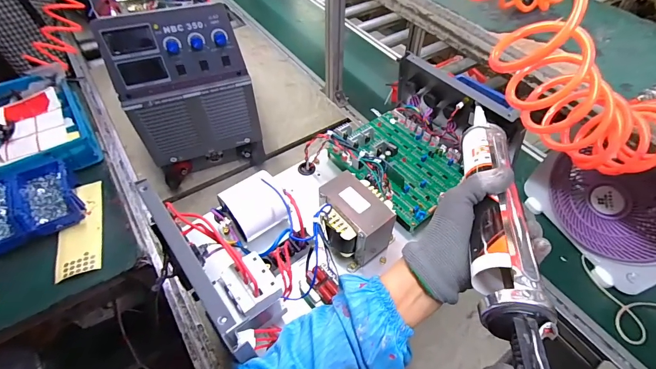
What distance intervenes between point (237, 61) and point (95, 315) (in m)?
0.91

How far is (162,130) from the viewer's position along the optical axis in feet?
2.48

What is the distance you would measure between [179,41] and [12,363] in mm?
922

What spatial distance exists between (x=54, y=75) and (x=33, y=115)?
0.13m

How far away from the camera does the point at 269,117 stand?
105.2 centimetres

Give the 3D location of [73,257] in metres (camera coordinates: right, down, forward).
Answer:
(-0.537, 0.156, 0.727)

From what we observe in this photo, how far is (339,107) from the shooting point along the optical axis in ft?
3.54

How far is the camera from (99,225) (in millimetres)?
787

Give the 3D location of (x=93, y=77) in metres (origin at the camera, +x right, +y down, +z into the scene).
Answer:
(-0.814, -0.373, 1.212)

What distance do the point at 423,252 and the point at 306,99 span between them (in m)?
0.90

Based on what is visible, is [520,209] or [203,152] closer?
[520,209]

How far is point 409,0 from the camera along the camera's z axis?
0.70 metres

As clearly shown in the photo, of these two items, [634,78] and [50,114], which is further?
[50,114]

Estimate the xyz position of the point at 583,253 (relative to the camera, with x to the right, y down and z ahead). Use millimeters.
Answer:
(586, 159, 725)

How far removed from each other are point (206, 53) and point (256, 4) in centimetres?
127.3

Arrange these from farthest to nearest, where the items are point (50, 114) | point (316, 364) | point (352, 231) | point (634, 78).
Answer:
point (50, 114), point (634, 78), point (352, 231), point (316, 364)

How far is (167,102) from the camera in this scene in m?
0.71

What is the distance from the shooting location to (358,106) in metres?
1.08

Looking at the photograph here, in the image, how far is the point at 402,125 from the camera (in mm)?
610

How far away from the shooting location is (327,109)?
3.561 ft

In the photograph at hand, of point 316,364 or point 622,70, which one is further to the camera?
point 622,70

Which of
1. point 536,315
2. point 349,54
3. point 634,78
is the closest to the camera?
point 536,315

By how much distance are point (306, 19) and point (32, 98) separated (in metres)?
1.19
